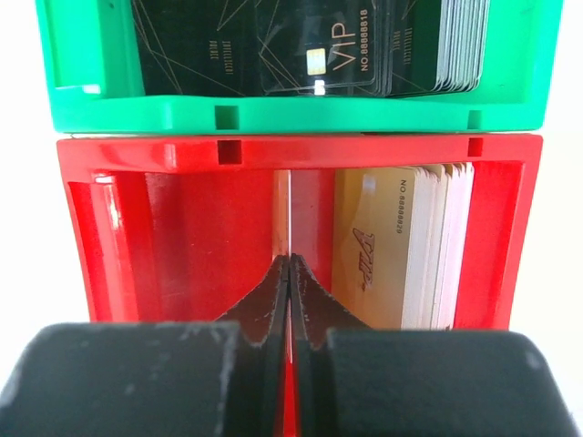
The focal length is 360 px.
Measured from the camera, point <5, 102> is 0.146m away.
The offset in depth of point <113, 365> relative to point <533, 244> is -0.231m.
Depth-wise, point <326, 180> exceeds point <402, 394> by 0.170m.
